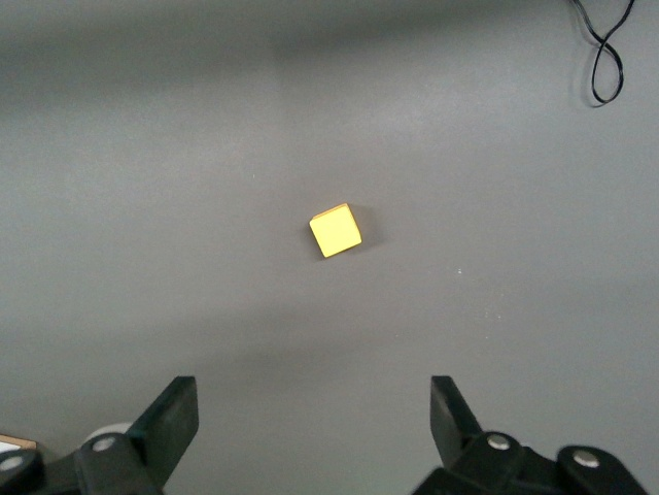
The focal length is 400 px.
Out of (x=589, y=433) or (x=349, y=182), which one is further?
(x=589, y=433)

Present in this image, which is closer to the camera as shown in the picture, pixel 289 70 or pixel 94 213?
pixel 289 70

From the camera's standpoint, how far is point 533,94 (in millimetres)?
506

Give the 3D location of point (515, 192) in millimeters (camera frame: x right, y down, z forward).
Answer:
(244, -75, 528)

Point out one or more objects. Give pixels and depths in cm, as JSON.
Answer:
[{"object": "block", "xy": [337, 229], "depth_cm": 49.6}]

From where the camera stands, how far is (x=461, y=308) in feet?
1.837

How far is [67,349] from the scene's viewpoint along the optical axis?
1.958 ft

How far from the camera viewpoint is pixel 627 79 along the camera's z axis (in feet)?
1.635

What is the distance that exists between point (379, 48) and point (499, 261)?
323mm

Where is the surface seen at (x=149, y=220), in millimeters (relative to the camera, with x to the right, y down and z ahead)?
(-256, -40, 556)

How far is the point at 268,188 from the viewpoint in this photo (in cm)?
54.1

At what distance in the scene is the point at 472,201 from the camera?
1.749 feet

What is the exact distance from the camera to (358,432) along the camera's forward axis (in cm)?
60.1

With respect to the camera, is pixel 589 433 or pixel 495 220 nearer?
pixel 495 220

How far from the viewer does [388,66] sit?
50.8 centimetres

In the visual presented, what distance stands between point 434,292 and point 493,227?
119 mm

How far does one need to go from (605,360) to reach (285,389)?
0.464 meters

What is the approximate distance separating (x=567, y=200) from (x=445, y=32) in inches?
10.68
